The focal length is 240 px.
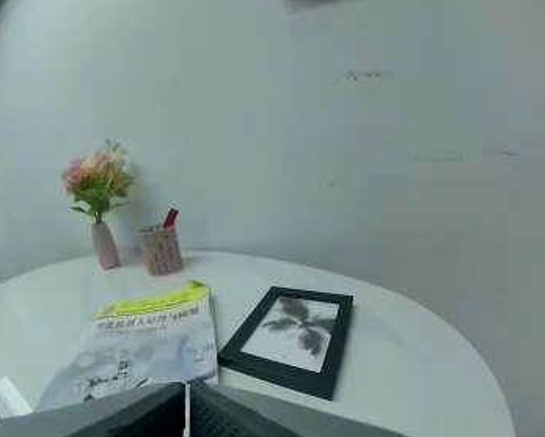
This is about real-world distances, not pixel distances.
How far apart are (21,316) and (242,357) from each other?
0.479 metres

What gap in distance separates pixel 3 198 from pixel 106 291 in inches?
52.65

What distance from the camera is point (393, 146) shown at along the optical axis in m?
0.438

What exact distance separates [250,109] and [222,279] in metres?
0.336

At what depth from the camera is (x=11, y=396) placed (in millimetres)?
108

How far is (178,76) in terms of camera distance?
48.9cm

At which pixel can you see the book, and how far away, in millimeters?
[135,345], 211 millimeters

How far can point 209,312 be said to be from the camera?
274 millimetres

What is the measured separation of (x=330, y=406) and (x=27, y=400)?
312mm

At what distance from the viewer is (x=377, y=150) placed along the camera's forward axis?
0.445m

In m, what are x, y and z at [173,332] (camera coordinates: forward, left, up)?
(0.236, 0.108, -0.131)

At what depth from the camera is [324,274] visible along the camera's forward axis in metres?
0.406

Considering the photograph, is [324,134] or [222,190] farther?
[222,190]

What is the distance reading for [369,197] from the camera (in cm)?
46.4

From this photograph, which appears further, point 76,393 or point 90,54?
point 90,54

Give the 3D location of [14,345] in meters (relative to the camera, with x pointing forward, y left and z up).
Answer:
(0.192, 0.392, -0.188)

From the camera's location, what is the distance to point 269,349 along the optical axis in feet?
0.726

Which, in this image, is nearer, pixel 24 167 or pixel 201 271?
pixel 201 271
